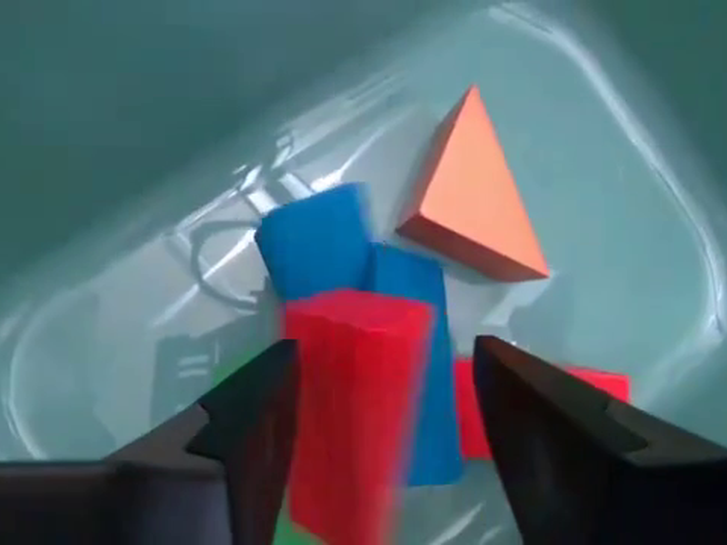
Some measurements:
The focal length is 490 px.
Of the red block located at (x=355, y=401) and the surface at (x=709, y=227), which one is farther from the camera?
surface at (x=709, y=227)

What's the depth to the surface at (x=676, y=68), in m? Digits only.
0.158

Can you tell if the surface at (x=647, y=353) is closer to the camera than the surface at (x=361, y=29)?
No.

Say the depth of the surface at (x=714, y=409). Give it in m. Digits only.
0.159

Length of the straight line joining the red block located at (x=355, y=401) and the surface at (x=709, y=227), in m? Digits only.
0.157

how far away is the surface at (x=165, y=212) from the camera in this shot
Give it in m. Digits only.
0.151

camera to the surface at (x=702, y=153) distance pls
Give it in m. Digits only.
0.169

